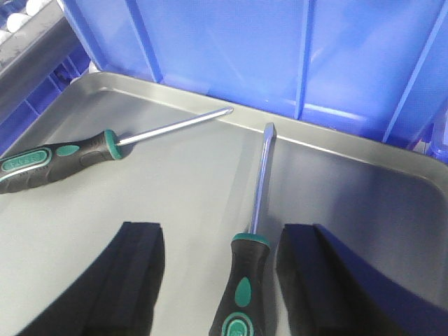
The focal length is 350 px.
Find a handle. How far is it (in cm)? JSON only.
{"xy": [39, 166], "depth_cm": 27.2}
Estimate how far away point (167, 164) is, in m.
0.289
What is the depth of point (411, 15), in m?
0.180
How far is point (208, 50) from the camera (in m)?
0.270
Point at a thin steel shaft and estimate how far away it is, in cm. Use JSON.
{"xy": [220, 112], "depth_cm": 30.2}
